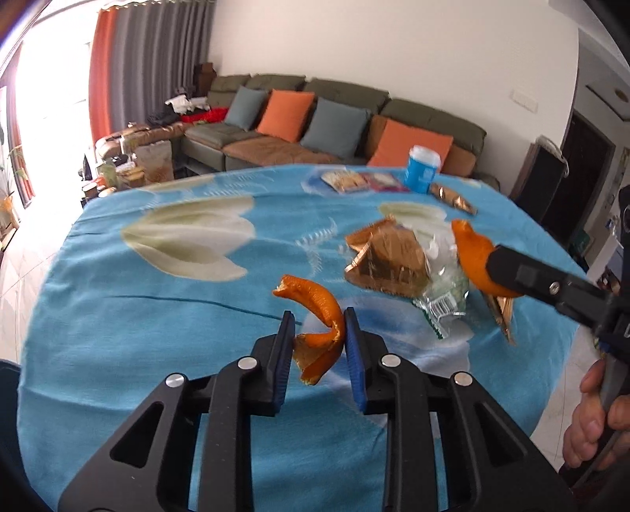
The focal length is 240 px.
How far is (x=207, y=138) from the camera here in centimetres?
157.8

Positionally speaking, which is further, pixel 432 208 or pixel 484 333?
pixel 432 208

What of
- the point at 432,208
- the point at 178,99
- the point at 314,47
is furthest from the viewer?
the point at 178,99

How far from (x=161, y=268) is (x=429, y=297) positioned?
224 mm

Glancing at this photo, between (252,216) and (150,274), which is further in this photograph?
(252,216)

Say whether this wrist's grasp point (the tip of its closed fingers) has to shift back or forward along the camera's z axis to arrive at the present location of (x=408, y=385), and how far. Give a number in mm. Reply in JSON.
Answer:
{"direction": "back", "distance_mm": 68}

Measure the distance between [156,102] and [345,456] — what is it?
3.785 meters

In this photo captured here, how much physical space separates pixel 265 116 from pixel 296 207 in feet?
5.874

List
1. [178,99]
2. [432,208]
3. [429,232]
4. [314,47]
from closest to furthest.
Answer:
[429,232], [432,208], [314,47], [178,99]

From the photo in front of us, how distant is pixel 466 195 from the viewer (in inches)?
17.39

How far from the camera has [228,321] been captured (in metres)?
0.153

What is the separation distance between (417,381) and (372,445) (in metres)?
0.078

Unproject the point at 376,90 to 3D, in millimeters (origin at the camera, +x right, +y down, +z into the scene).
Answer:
(411, -1134, 1359)

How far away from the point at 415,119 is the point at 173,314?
5.197 ft

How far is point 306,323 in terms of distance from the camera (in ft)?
0.525

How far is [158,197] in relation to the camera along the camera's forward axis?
25.3 centimetres

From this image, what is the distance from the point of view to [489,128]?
112.8 cm

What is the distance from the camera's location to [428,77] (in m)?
1.210

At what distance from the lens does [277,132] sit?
1.633m

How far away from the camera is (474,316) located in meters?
0.191

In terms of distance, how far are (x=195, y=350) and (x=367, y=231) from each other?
0.606ft

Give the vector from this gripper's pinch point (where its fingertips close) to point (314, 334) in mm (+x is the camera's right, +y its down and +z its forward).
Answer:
(-1, 4, -18)

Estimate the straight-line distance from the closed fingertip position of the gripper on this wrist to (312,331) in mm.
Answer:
29

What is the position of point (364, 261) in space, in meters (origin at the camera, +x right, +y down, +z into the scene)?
(0.039, 0.005, 0.196)

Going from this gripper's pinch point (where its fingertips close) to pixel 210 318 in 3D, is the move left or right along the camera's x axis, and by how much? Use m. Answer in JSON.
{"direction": "left", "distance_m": 0.073}

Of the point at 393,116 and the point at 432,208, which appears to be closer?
the point at 432,208

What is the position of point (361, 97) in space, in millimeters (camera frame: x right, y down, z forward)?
(303, -1078, 1391)
